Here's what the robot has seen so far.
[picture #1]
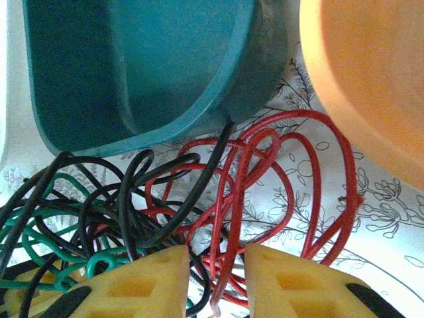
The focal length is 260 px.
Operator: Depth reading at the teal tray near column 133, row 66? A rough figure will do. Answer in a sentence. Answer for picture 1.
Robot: Seen from the camera, the teal tray near column 133, row 66 lies at a depth of 20 cm.
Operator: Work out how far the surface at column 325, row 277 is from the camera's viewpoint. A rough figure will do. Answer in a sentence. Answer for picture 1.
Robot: Relative to the camera, the surface at column 325, row 277 sits at a depth of 7 cm.
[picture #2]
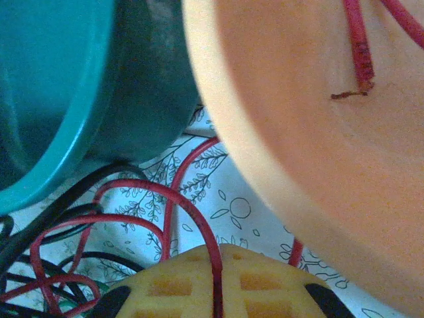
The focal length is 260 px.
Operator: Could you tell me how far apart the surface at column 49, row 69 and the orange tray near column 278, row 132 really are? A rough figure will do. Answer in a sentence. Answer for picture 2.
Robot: The surface at column 49, row 69 and the orange tray near column 278, row 132 sit about 16 cm from each other.
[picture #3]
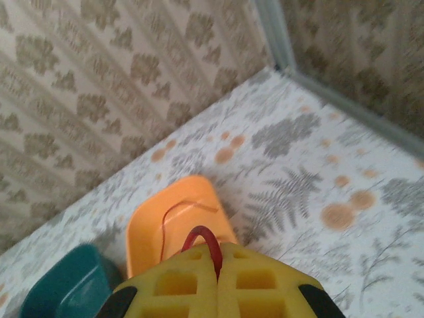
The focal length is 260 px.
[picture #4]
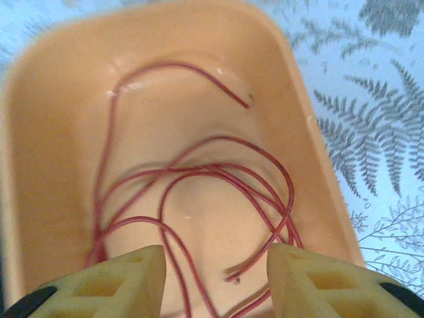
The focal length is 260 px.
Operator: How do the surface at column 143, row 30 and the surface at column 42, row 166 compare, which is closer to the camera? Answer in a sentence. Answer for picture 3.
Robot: In the depth comparison of the surface at column 143, row 30 and the surface at column 42, row 166, the closer one is the surface at column 143, row 30.
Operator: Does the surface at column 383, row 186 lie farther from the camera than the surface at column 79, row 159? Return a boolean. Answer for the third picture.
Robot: False
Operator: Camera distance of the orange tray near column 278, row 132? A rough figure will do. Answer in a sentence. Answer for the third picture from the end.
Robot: Along the camera's viewing axis, the orange tray near column 278, row 132 is 4 cm out.
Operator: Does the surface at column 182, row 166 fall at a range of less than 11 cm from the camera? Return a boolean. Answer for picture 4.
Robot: False
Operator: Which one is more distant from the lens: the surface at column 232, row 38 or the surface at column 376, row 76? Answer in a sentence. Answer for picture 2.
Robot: Seen from the camera, of the surface at column 232, row 38 and the surface at column 376, row 76 the further one is the surface at column 376, row 76.
